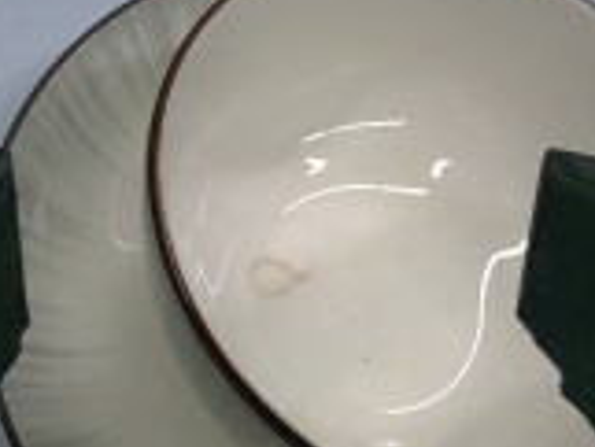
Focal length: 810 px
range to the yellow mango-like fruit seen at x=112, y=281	not found
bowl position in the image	x=404, y=223
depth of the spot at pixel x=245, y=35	15.8 centimeters
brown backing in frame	nope
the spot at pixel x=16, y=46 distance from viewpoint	22.3 centimeters
